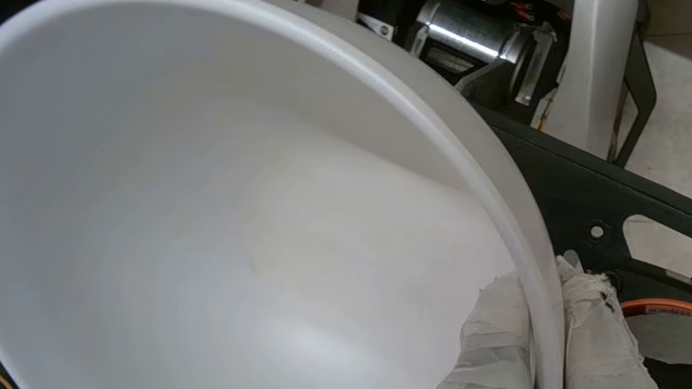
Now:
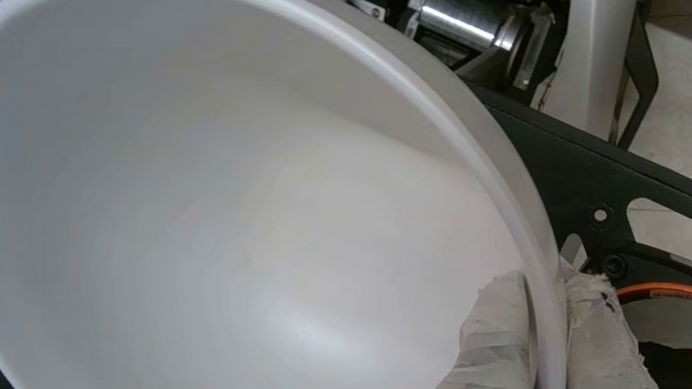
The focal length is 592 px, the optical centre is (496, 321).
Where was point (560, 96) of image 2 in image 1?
[560, 112]
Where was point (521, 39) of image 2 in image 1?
[524, 56]
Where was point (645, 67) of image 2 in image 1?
[644, 83]
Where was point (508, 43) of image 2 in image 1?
[512, 58]
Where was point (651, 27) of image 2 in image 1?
[649, 45]
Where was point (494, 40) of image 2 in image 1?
[499, 55]
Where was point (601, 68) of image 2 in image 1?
[600, 84]
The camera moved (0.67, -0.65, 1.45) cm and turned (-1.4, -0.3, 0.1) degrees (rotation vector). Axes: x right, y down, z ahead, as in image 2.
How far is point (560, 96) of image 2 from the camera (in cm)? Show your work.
Match in image 1: (560, 112)
Lens distortion: small
Without the rotation = (560, 112) rotated by (1.4, 0.3, -0.1) degrees = (563, 95)
Parallax in x = 563 - 560 = 3 px, too small to triangulate
Depth by eye ≈ 81.9 cm
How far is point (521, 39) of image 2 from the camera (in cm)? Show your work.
Match in image 1: (524, 56)
Lens distortion: small
Without the rotation = (524, 56) rotated by (1.4, 0.3, -0.1) degrees = (527, 38)
Parallax in x = 527 - 521 = 6 px, too small to triangulate
Depth by eye ≈ 81.9 cm
